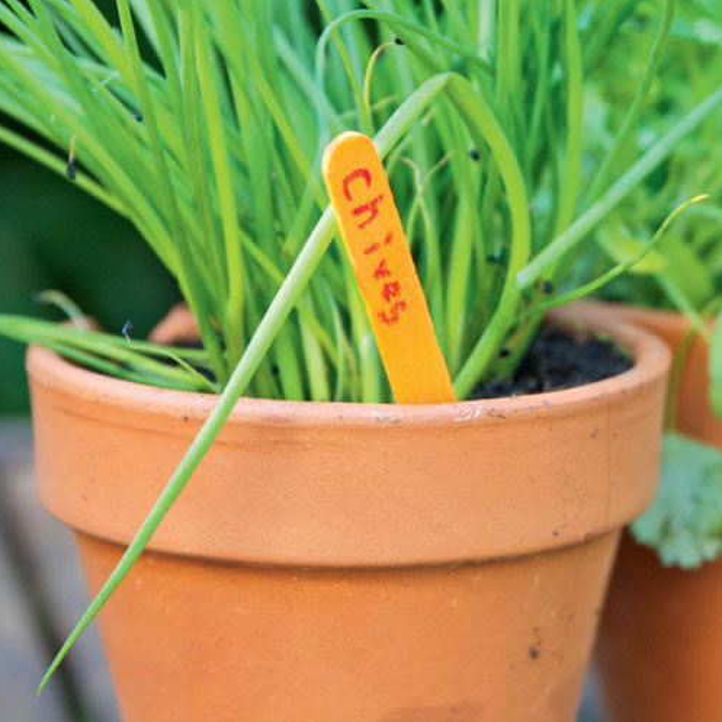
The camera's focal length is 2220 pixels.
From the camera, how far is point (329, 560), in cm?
38.6 cm

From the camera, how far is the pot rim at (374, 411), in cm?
38.2 cm

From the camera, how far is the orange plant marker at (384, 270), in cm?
38.6 cm

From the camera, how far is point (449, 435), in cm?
38.5 cm

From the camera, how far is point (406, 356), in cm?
39.3 cm

